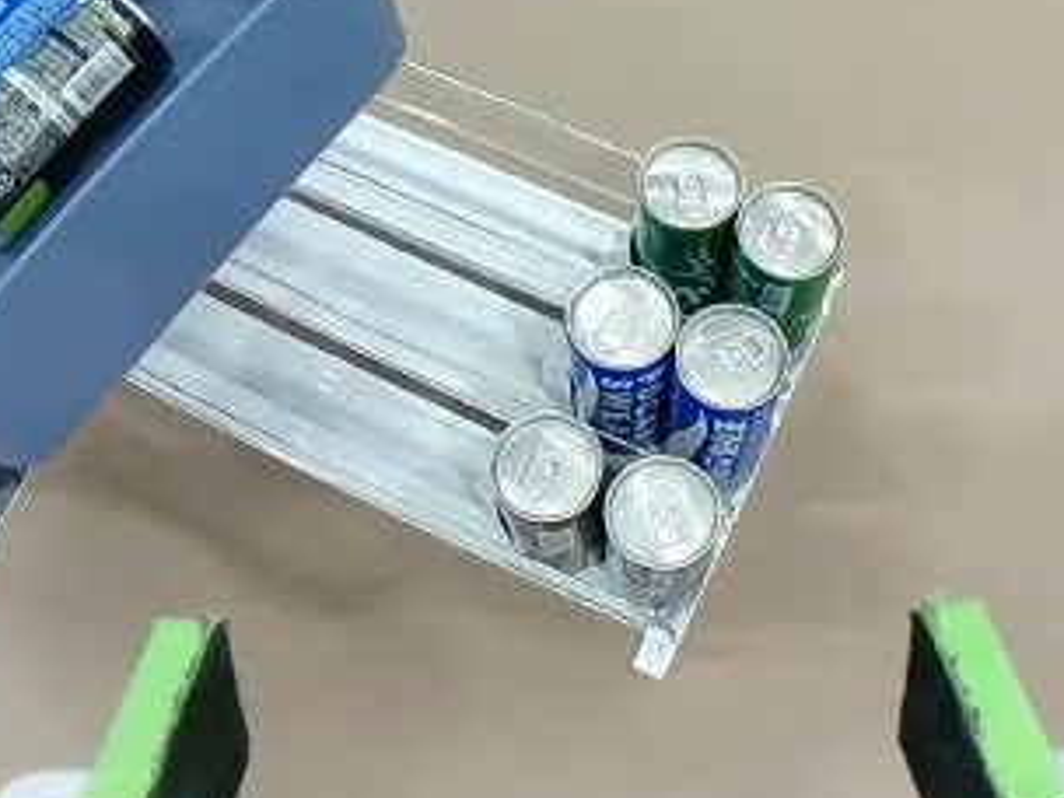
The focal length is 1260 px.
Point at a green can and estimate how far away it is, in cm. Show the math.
Pixel: (792, 229)
Edge pixels: (732, 261), (833, 273)
Span in the image = √((833 - 732)² + (273 - 261)²) = 102 px
Physical span ≈ 4.8 cm
Distance = focal length × physical span / span in the image = 1260 × 4.8 / 102 = 59.3 cm
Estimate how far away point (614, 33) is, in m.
0.818
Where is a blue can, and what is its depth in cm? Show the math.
Pixel: (621, 320)
Edge pixels: (572, 358), (670, 358)
Span in the image = 670 - 572 = 98 px
Physical span ≈ 4.4 cm
Distance = focal length × physical span / span in the image = 1260 × 4.4 / 98 = 56.6 cm
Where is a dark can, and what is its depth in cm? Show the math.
Pixel: (551, 456)
Edge pixels: (494, 490), (599, 495)
Span in the image = √((599 - 494)² + (495 - 490)²) = 105 px
Physical span ≈ 4.7 cm
Distance = focal length × physical span / span in the image = 1260 × 4.7 / 105 = 56.4 cm
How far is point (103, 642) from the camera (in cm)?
64.3
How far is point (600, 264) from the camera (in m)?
0.733
